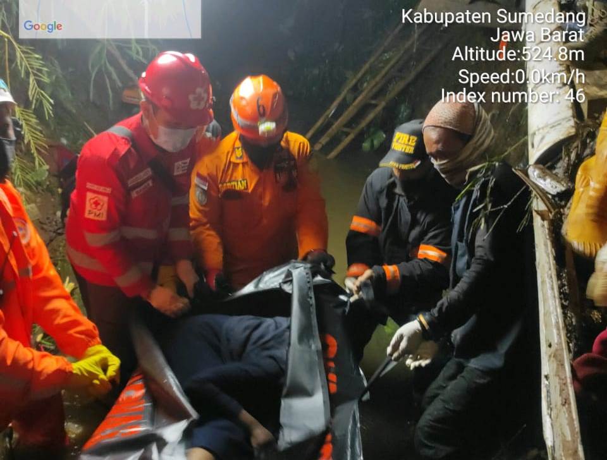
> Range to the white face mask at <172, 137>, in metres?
Maybe 2.59 m.
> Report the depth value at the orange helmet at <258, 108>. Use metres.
The camera is 2.63 m from the orange helmet at <258, 108>.
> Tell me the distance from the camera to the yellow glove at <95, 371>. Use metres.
Maybe 2.47 m.
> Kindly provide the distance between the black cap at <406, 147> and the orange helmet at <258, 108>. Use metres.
About 0.54 m apart.
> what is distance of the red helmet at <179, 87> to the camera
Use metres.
Its depth is about 2.51 m.
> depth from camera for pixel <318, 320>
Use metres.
Somewhere near 2.68 m.
